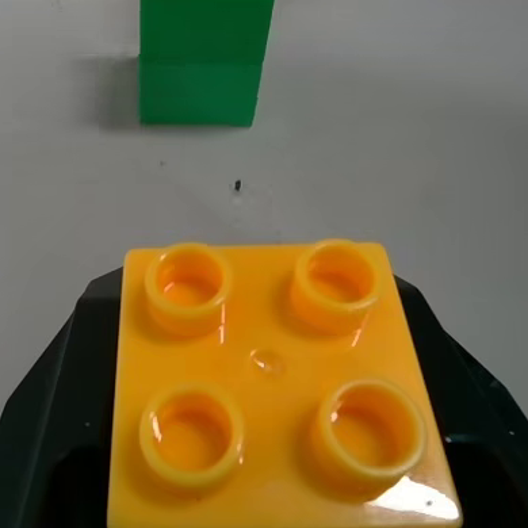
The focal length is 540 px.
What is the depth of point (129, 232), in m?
0.127
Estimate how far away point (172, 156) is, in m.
0.143
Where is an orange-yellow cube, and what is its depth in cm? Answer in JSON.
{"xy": [276, 437], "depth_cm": 5.8}
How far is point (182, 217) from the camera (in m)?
0.131
